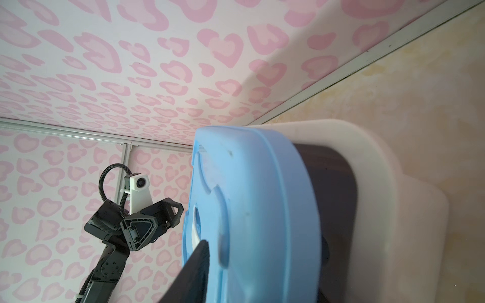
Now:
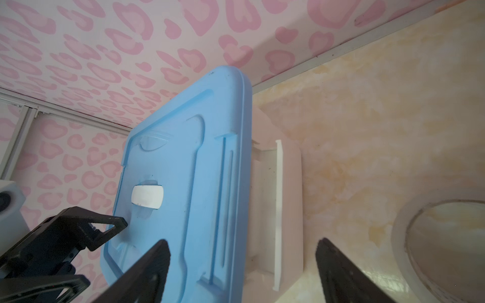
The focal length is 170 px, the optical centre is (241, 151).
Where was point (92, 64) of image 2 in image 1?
[156, 108]
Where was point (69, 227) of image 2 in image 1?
moved
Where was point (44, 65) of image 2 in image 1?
[129, 115]
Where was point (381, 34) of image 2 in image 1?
[469, 2]
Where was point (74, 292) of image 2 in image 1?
moved
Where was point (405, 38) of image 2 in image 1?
out of view
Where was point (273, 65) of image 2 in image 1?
[312, 72]
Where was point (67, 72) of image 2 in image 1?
[143, 116]
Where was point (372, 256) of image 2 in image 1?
out of view
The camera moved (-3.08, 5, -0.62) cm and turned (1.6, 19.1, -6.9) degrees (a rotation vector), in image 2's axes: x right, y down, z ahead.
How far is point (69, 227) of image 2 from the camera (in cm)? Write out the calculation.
In image 1: it moved, so can't triangulate
Depth ≈ 23.0 cm
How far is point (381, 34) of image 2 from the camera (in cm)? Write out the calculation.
In image 1: (469, 2)
Lens distortion: small, but non-square pixels can throw off triangulation
Depth ≈ 24.8 cm
